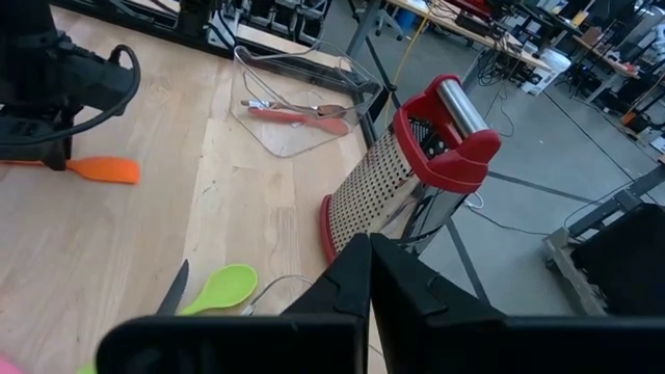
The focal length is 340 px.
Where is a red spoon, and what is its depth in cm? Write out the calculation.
Position in the image: (330, 125)
Endpoints: (249, 107), (348, 129)
Apparent size = sqrt((348 - 249)^2 + (129 - 107)^2) = 101 px
True size: about 20.1 cm
Depth = focal length * true size / apparent size = 340 * 20.1 / 101 = 67.7 cm
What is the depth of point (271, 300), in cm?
38.4
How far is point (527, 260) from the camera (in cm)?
219.9
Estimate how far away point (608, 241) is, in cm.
199.3
